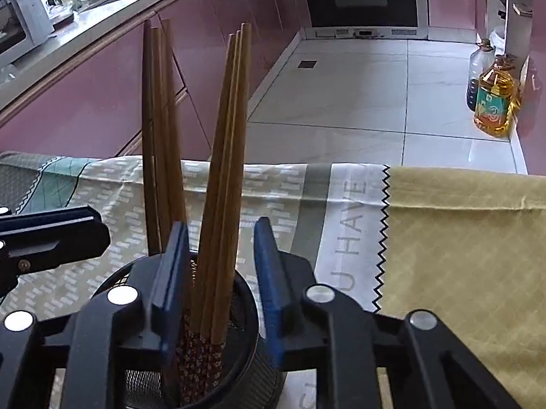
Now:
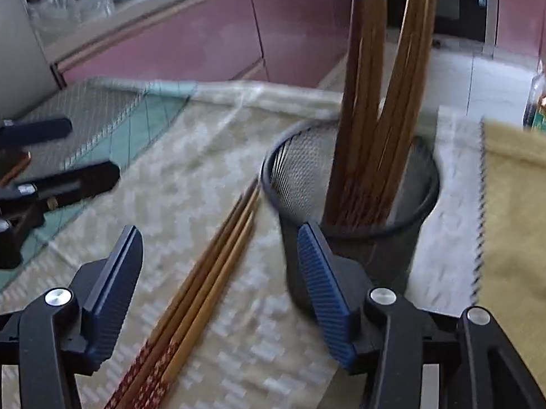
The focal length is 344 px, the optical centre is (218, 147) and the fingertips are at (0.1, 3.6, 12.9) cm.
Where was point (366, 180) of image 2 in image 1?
[193, 315]
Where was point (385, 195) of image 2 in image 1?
[213, 334]
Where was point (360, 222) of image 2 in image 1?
[193, 381]
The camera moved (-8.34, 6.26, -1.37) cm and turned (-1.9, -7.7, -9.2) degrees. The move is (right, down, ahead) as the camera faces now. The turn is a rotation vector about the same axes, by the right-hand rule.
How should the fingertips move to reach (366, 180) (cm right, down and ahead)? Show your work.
Match in image 1: (193, 315)
Lens distortion: too large to triangulate
Depth by eye ≈ 16.9 cm
Right of the camera ≈ 7.8 cm
Down from the camera ≈ 1.7 cm
Offset = (right, down, depth) - fingertips = (7.8, 1.7, 16.9) - (0.1, 3.6, 12.9) = (7.7, -1.9, 4.0) cm
If I closed now, would that point be between the fingertips? no
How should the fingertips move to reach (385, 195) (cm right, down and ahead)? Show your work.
Match in image 1: (213, 334)
Lens distortion: too large to triangulate
Depth by eye ≈ 16.2 cm
Right of the camera ≈ 8.6 cm
Down from the camera ≈ 2.5 cm
Offset = (right, down, depth) - fingertips = (8.6, 2.5, 16.2) - (0.1, 3.6, 12.9) = (8.5, -1.1, 3.3) cm
If I closed now, would that point be between the fingertips? no
